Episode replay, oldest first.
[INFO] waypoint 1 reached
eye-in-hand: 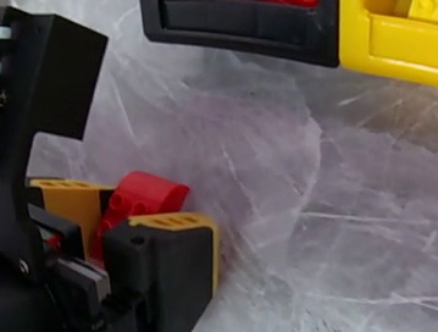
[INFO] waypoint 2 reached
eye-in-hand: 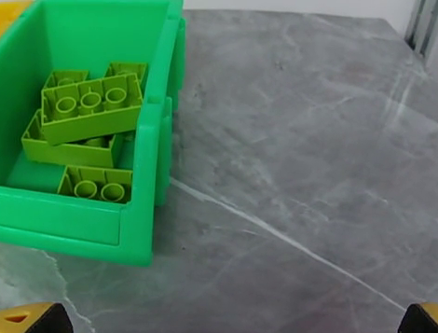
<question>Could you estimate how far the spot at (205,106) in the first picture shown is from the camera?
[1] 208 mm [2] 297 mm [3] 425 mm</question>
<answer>2</answer>
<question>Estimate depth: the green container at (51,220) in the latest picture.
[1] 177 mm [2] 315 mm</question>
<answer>1</answer>
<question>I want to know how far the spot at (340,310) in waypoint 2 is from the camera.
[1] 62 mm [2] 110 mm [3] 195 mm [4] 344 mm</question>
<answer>3</answer>
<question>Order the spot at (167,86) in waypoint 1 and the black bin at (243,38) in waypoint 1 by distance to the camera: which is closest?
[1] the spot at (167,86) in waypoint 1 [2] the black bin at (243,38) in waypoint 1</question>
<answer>2</answer>
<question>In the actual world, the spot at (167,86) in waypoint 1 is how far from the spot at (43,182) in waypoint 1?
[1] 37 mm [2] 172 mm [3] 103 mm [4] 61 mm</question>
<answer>3</answer>
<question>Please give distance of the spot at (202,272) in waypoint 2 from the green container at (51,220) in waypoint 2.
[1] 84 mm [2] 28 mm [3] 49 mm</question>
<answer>1</answer>
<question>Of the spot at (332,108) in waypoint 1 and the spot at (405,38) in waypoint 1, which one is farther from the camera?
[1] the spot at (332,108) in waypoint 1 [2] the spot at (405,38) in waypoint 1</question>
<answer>1</answer>
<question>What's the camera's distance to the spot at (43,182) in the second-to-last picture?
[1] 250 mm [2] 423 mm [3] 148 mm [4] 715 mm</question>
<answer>1</answer>
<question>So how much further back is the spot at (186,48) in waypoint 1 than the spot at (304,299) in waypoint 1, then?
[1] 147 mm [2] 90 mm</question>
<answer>2</answer>
